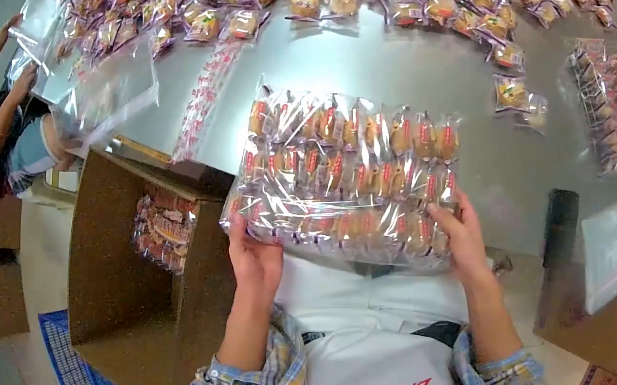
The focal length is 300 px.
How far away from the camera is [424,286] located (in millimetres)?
502

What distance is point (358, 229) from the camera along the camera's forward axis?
1.356ft

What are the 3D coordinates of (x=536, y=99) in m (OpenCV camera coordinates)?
(0.436, -0.169, 0.428)

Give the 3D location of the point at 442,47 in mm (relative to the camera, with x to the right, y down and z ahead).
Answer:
(257, -282, 488)

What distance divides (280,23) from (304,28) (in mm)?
53

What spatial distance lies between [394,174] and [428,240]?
10.7cm

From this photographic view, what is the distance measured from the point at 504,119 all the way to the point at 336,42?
361mm

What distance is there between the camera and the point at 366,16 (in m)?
0.509

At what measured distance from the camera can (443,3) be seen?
1.468 ft

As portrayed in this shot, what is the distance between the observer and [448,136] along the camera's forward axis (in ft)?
1.352

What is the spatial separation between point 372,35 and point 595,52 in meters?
0.539

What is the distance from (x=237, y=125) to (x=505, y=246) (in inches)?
21.35

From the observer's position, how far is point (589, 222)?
40.8 centimetres

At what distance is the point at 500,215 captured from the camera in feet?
1.525

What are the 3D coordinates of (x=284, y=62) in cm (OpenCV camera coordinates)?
(-5.1, -24.0, 52.2)

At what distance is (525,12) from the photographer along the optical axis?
19.56 inches

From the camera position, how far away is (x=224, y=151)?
51.9 cm
